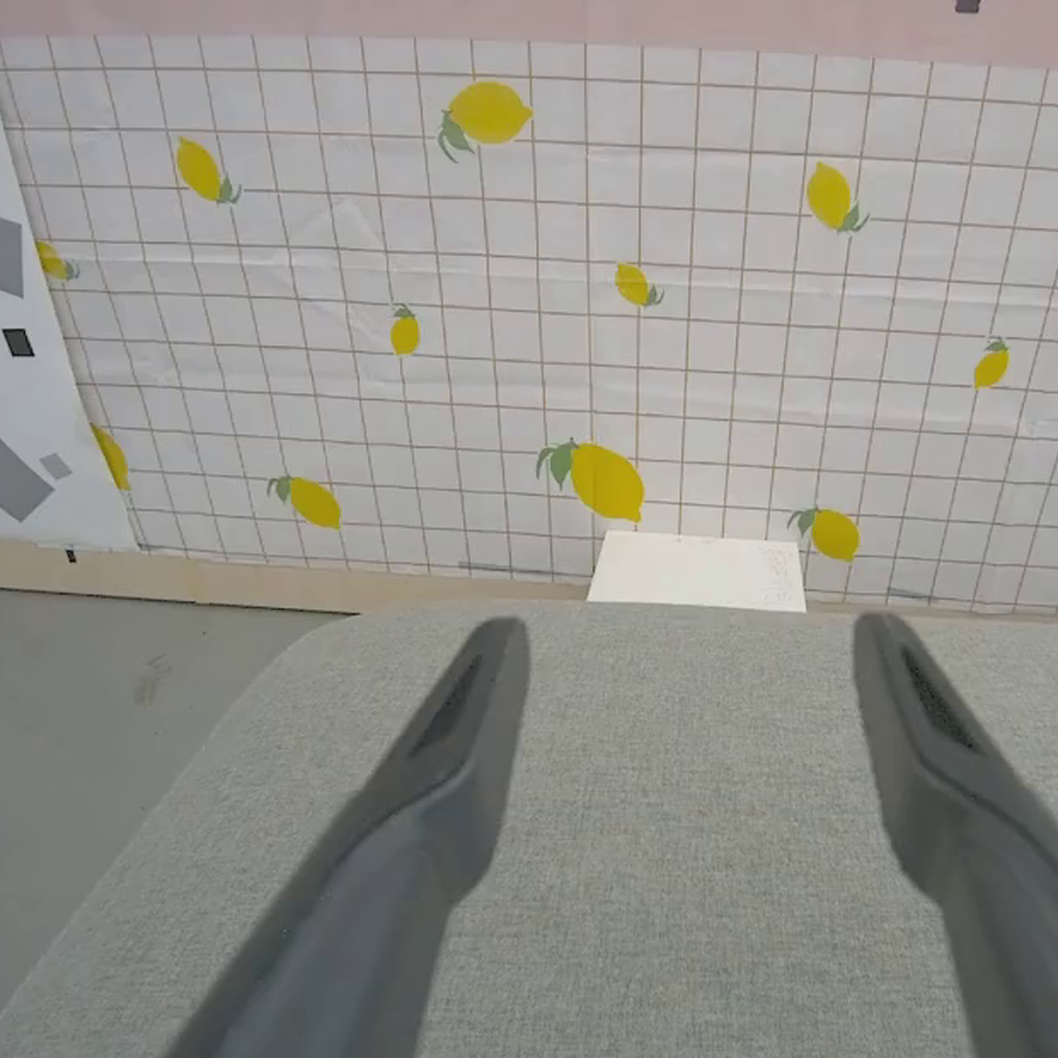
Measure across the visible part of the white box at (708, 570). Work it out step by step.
Physical size ≈ 20.9 cm
Opposite edges: (596, 565), (802, 576)
Size in the image = √((802 − 596)² + (576 − 565)²) = 206 px
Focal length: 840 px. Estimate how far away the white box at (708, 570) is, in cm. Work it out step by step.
Depth = focal length × physical size ÷ size in the image = 840 × 20.9 ÷ 206 = 85.2 cm
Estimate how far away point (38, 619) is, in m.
0.983
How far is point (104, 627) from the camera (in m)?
0.975
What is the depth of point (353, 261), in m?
0.787
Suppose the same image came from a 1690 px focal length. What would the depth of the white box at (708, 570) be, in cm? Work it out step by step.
Depth = focal length × physical size ÷ size in the image = 1690 × 20.9 ÷ 206 = 171.5 cm
